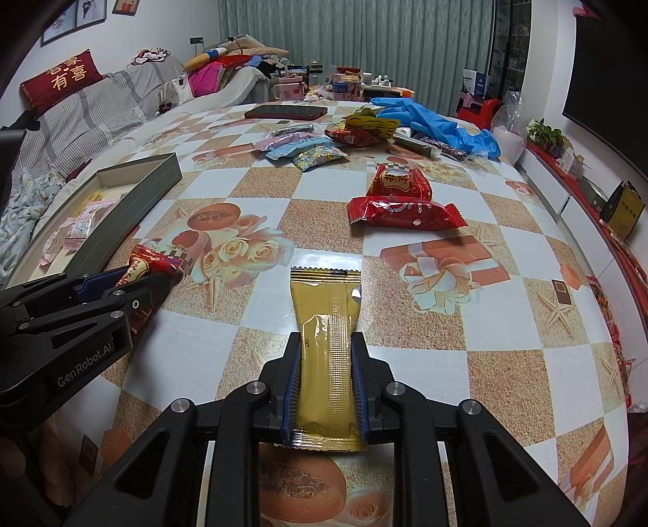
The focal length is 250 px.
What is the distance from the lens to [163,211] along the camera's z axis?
0.212m

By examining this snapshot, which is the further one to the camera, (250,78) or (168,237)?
(250,78)

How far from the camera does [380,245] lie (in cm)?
17.3

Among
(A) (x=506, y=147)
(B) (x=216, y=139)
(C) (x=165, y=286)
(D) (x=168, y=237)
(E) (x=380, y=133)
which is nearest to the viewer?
(C) (x=165, y=286)

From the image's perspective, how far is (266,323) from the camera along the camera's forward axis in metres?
0.135

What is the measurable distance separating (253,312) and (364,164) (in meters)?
0.203

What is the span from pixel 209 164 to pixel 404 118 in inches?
11.51

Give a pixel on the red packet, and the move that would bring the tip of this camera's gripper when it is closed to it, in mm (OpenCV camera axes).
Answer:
(148,262), offset (-121, -47, 7)

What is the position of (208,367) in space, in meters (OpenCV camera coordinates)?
(-0.063, 0.048, 0.117)

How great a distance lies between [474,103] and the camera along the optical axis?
1855 millimetres

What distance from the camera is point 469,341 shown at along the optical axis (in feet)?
0.413

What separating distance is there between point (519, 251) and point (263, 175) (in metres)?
0.260

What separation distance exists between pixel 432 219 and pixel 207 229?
179 millimetres

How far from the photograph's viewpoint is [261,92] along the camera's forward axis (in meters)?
1.739

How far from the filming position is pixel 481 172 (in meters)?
0.266

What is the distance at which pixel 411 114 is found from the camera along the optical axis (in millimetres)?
313

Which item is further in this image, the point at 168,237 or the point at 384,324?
the point at 168,237

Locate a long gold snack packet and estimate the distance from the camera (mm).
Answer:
[327, 345], 109 mm

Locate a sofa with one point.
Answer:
[81,118]

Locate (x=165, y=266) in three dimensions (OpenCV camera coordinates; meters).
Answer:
(-0.109, -0.007, 0.143)
